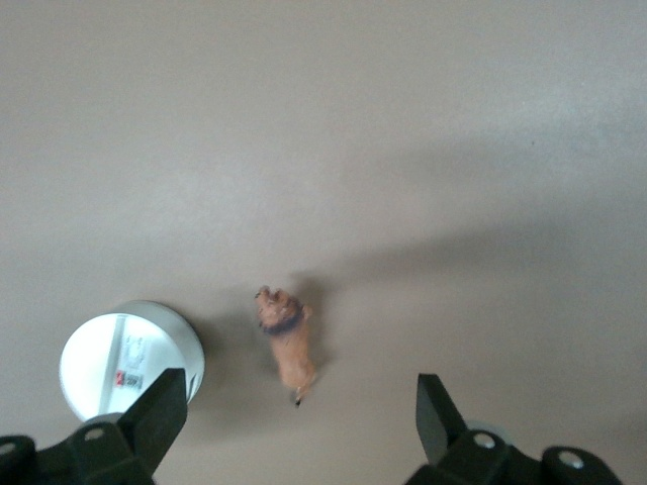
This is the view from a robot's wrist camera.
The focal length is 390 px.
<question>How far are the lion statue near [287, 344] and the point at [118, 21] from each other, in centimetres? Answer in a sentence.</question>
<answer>The lion statue near [287, 344] and the point at [118, 21] are 30.5 cm apart.</answer>
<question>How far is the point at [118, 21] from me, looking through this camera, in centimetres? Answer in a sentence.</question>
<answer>The point at [118, 21] is at a depth of 33.0 cm.</answer>
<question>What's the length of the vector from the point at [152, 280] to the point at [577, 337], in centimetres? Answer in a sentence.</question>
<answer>From the point at [152, 280] to the point at [577, 337] it is 39.2 cm.</answer>
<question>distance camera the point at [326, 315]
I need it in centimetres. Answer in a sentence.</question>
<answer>The image puts the point at [326, 315] at a depth of 36.0 cm.</answer>
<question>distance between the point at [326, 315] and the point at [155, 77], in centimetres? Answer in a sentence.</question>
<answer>The 3D distance between the point at [326, 315] and the point at [155, 77] comes to 25.7 cm.</answer>
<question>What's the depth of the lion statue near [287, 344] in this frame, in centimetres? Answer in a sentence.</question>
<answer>The estimated depth of the lion statue near [287, 344] from the camera is 30.4 cm.</answer>
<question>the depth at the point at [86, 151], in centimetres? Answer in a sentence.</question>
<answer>The point at [86, 151] sits 34.8 cm from the camera.</answer>
